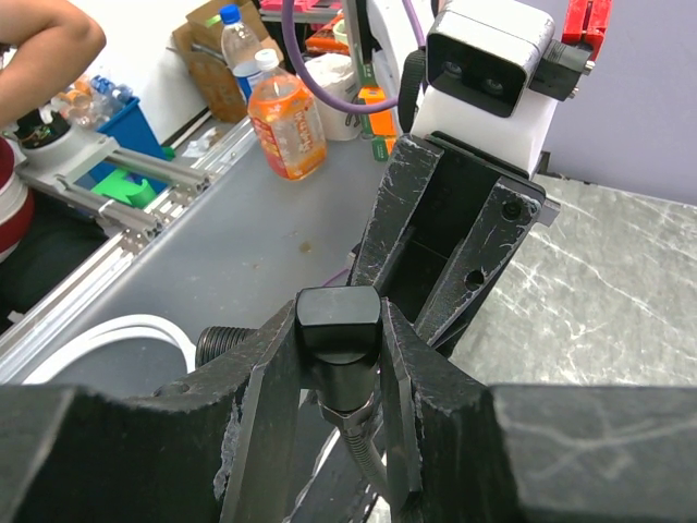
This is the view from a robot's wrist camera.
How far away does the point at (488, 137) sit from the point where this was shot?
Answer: The depth is 19.5 centimetres.
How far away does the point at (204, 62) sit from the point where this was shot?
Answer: The depth is 219.6 centimetres.
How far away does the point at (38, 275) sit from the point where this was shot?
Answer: The depth is 83.9 centimetres.
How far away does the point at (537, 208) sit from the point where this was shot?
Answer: The depth is 17.3 centimetres.
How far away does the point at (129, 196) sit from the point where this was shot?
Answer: The depth is 77.0 centimetres.
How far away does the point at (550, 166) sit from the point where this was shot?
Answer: The depth is 68.5 centimetres.
